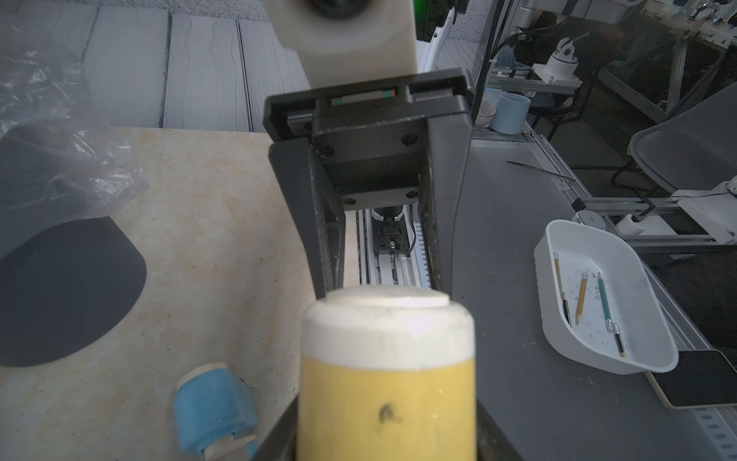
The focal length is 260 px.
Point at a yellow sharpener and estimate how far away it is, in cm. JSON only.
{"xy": [387, 398], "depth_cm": 5.4}
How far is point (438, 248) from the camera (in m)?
0.112
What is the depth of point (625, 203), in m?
0.619
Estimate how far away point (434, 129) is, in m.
0.112
